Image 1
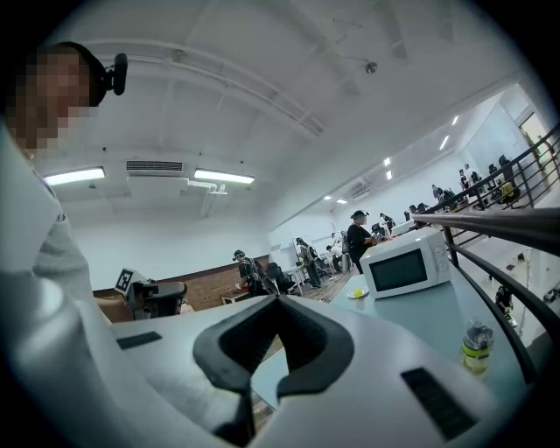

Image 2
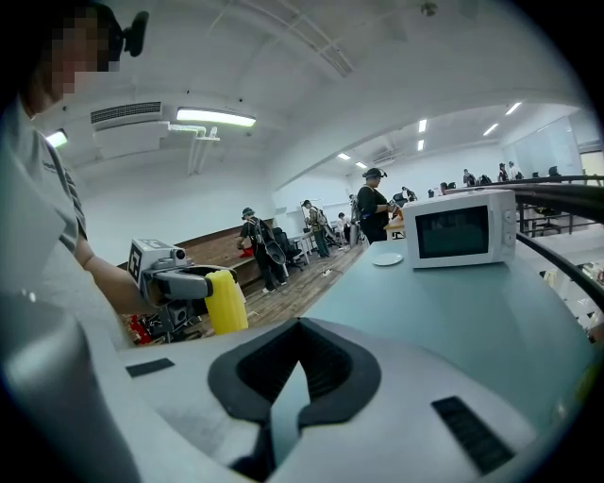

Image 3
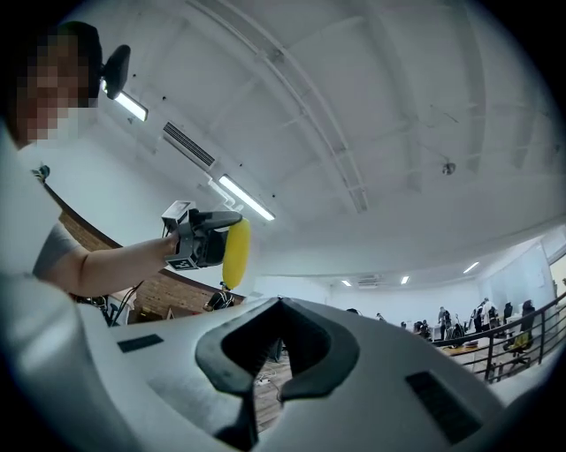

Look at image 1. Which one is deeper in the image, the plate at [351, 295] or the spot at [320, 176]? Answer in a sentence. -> I think the spot at [320, 176].
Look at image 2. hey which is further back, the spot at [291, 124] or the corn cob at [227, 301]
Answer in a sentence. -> The spot at [291, 124] is deeper.
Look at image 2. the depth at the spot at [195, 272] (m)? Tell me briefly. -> 0.21 m from the camera.
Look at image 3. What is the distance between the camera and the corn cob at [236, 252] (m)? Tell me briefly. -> Approximately 0.27 m.
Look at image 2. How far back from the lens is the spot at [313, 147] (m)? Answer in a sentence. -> It's roughly 2.51 m from the lens.
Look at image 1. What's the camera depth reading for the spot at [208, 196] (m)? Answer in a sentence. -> I'd say 2.44 m.
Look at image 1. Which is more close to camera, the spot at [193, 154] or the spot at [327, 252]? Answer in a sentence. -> The spot at [193, 154] is the nearer one.
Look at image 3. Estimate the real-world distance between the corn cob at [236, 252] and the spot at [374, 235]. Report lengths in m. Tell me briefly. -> Best guess: 2.64 m.
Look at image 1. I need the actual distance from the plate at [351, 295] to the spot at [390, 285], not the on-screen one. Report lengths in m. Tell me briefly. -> Around 0.32 m, point to point.
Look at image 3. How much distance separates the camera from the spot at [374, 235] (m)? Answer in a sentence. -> It's roughly 2.21 m from the lens.
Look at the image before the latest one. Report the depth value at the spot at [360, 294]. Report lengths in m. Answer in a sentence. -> That's 0.49 m.
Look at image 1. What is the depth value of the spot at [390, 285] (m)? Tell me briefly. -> Roughly 0.53 m.
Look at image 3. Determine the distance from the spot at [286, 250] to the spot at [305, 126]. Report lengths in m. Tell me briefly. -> Around 2.73 m, point to point.
